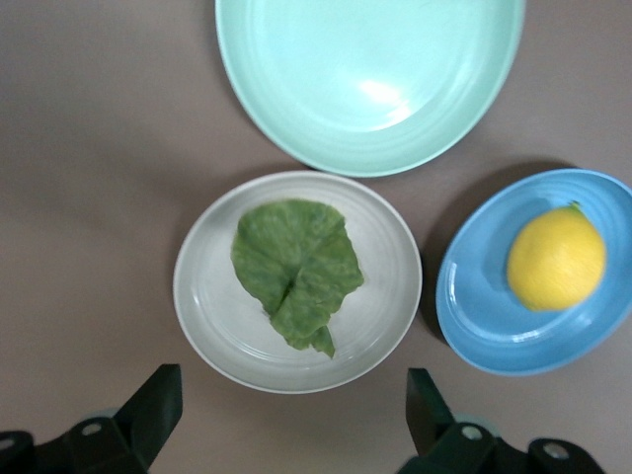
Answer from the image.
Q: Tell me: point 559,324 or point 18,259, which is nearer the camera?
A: point 18,259
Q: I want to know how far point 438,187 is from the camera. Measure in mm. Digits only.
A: 309
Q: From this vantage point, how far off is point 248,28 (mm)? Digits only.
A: 239
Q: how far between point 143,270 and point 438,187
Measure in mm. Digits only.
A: 246
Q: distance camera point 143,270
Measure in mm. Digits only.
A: 305
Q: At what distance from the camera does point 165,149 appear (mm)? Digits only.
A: 275
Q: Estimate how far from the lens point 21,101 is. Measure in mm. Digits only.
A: 253
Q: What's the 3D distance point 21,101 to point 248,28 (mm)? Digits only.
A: 160
